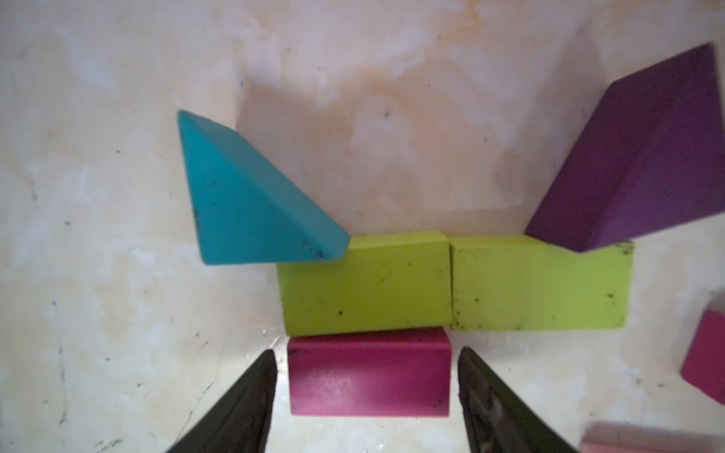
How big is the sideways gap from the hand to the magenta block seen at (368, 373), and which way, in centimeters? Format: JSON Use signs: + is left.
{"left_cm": -0.1}
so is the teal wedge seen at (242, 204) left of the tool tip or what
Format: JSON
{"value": true}
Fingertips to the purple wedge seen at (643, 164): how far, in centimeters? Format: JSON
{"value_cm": 10.3}
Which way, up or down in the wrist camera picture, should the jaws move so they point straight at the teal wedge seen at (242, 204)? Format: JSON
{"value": "up"}
